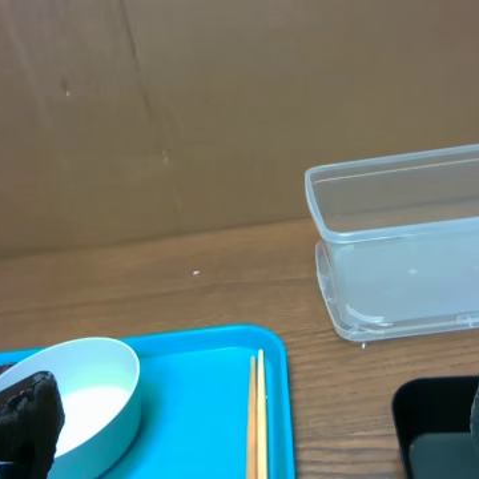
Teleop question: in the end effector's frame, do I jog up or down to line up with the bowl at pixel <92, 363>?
down
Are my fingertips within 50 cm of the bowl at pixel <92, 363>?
yes
